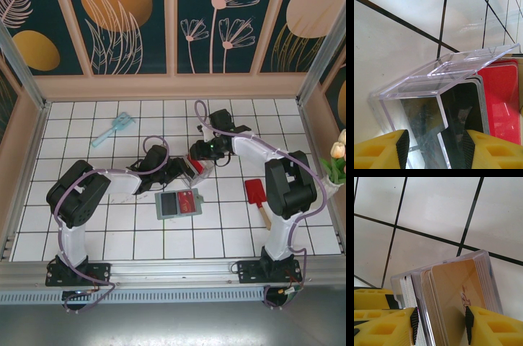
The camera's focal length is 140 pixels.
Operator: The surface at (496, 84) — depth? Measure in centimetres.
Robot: 10.5 centimeters
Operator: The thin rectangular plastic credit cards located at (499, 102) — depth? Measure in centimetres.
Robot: 10.9 centimeters
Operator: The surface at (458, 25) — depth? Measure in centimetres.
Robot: 16.4 centimeters
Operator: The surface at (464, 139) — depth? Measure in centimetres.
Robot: 9.1 centimeters
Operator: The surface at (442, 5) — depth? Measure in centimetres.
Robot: 14.0 centimeters
